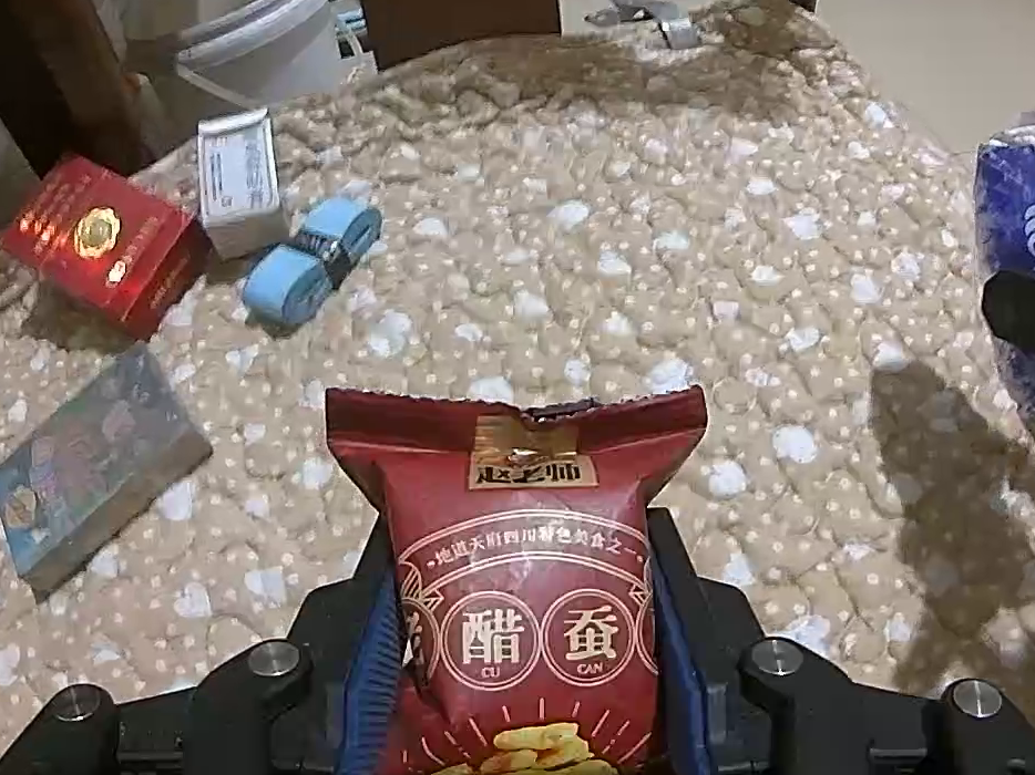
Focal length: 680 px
Q1. Starting at the camera, which would the arm touch after the longer straight move, the flat card pack or the red snack packet located at (524,590)?
A1. The flat card pack.

Q2. Which side of the blue roll is the red snack packet located at (524,590) on, right or left?
A2. Right.

Q3. One person says the blue roll is left of the flat card pack in the camera view; another says right. Which word did the correct person use: left or right?
A3. Right.

Q4. Suppose I mirror this picture across its vertical axis. Would the flat card pack then appear on the right or left?
A4. Right.

